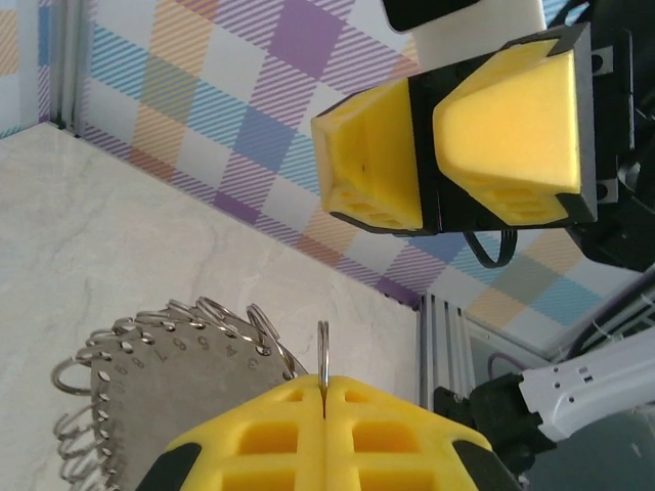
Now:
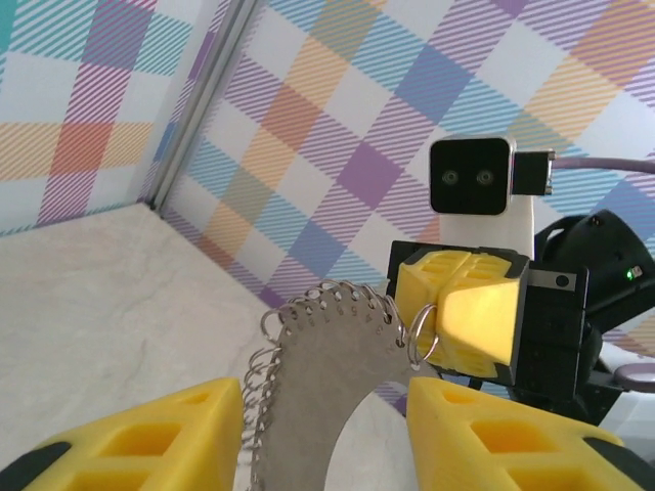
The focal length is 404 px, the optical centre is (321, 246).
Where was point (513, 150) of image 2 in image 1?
moved
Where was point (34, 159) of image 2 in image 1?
out of view
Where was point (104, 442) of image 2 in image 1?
on the gripper
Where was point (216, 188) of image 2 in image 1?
[130, 88]
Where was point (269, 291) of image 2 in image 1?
[223, 195]
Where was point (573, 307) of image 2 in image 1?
moved
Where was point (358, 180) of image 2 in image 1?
[294, 45]
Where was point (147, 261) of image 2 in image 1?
[69, 190]
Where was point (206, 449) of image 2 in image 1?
on the gripper
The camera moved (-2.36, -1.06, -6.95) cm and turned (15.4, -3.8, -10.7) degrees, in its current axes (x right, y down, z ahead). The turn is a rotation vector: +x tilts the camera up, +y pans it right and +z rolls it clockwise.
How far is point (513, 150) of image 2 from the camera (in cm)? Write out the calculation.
Match in image 1: it moved, so can't triangulate
Depth ≈ 20.6 cm
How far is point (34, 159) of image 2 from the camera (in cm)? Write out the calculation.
Match in image 1: out of view, so can't triangulate
Depth ≈ 54.1 cm
